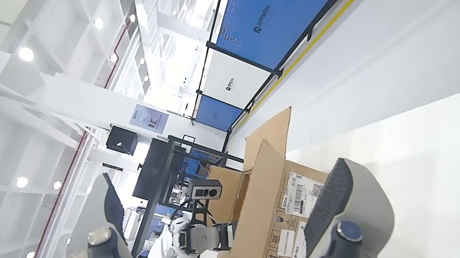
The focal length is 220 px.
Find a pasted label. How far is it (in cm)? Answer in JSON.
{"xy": [297, 210], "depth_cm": 41.6}
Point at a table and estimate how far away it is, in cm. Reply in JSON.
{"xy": [444, 185], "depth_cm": 28.8}
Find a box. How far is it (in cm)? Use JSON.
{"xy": [262, 185], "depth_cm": 39.9}
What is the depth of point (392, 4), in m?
1.397
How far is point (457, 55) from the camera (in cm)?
89.6
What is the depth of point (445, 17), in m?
0.988
